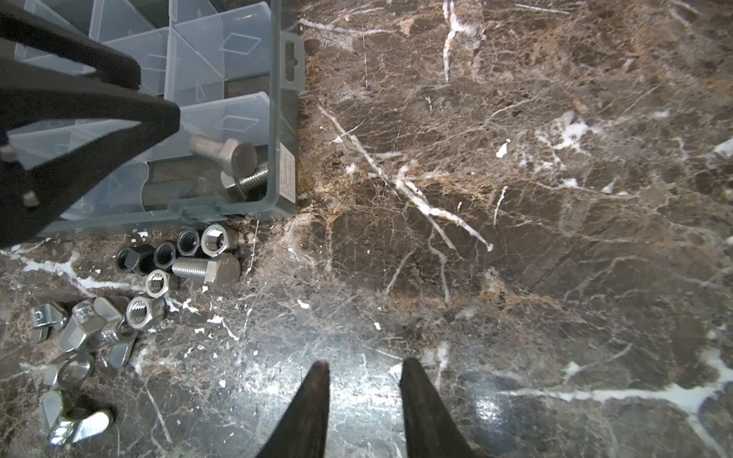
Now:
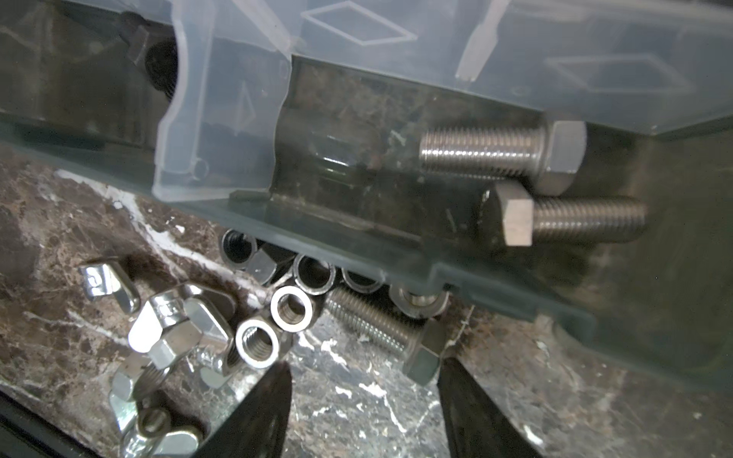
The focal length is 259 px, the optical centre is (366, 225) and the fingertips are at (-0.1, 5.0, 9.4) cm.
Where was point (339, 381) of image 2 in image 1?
[196, 325]
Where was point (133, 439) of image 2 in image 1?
[58, 426]
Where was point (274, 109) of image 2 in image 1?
[140, 187]
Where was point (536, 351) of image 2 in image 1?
[289, 254]
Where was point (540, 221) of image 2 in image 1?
[242, 182]
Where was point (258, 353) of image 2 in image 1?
[140, 321]
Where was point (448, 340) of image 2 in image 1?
[247, 268]
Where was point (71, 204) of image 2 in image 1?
[30, 285]
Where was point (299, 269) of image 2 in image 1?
[157, 256]
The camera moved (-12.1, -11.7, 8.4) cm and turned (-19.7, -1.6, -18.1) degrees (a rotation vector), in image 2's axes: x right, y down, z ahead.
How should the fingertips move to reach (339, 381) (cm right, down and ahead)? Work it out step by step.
Match in image 1: (196, 325)
Lens distortion: small
Corrected for the turn = (196, 325) rotated by (19.7, 1.6, 18.1) degrees = (204, 179)
Shift in y = 179 − 381 = -202 px
Pixels from centre = 179 − 225 = -46 px
Depth = (focal length × move down − pixels from centre × move ahead) / shift = (259 × (-11.7) − (-46) × 8.4) / (-202) = (-3030.3 − (-386.4)) / (-202) = -2643.9 / (-202) = 13.1 cm
Right of the camera ≈ -1.4 cm
Down from the camera ≈ 7.4 cm
From the fingertips = (right, down, depth) − fingertips = (-1.4, 7.4, 13.1) − (-0.1, 5.0, 9.4) = (-1.3, 2.4, 3.7) cm
Would closing now pinch that exact spot? no
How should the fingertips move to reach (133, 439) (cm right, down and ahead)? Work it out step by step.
Match in image 1: (58, 426)
Lens distortion: small
Corrected for the turn = (58, 426) rotated by (19.7, 1.6, 18.1) degrees = (82, 225)
Shift in y = 225 − 439 = -214 px
Pixels from centre = 225 − 225 = 0 px
Depth = (focal length × move down − pixels from centre × move ahead) / shift = (259 × (-11.7) − 0 × 8.4) / (-214) = (-3030.3 − 0) / (-214) = -3030.3 / (-214) = 14.2 cm
Right of the camera ≈ -12.8 cm
Down from the camera ≈ 11.0 cm
From the fingertips = (right, down, depth) − fingertips = (-12.8, 11.0, 14.2) − (-0.1, 5.0, 9.4) = (-12.7, 6.0, 4.8) cm
Would closing now pinch that exact spot? no
